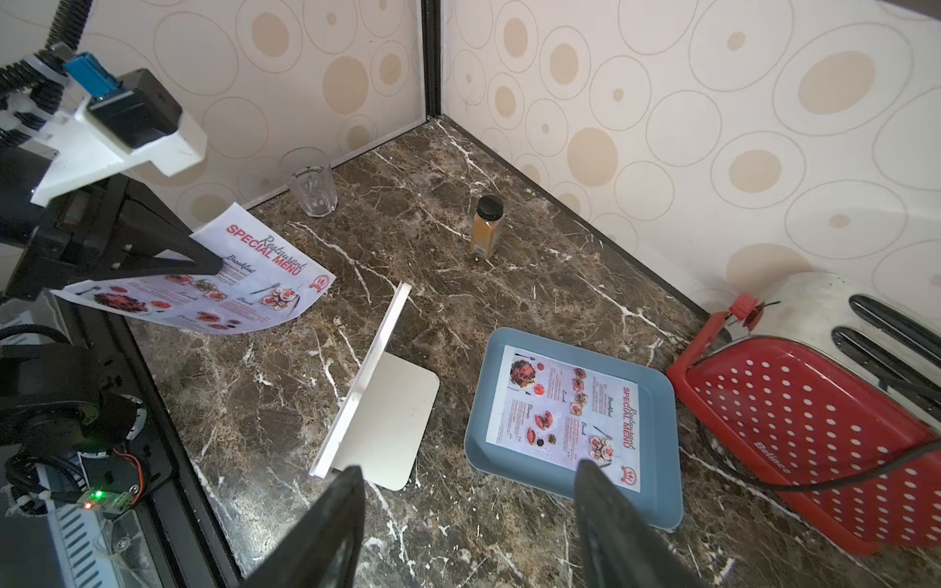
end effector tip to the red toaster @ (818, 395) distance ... 44 centimeters
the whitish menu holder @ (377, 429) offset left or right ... Left: 12 centimeters
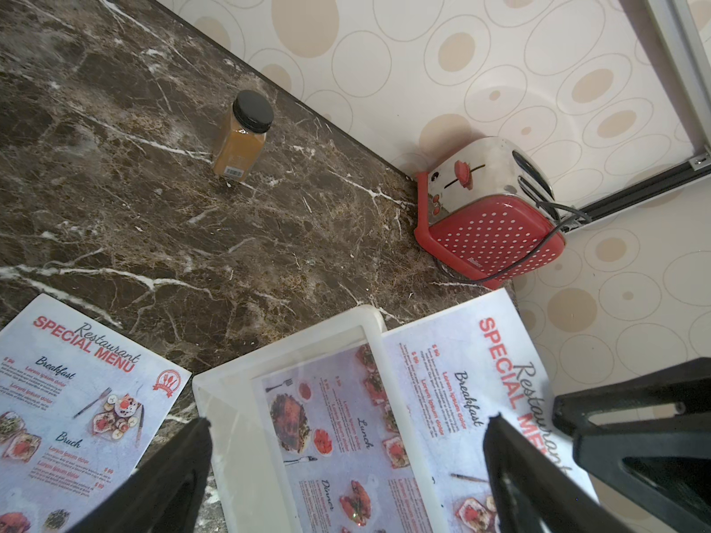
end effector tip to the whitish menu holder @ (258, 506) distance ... 21 centimeters
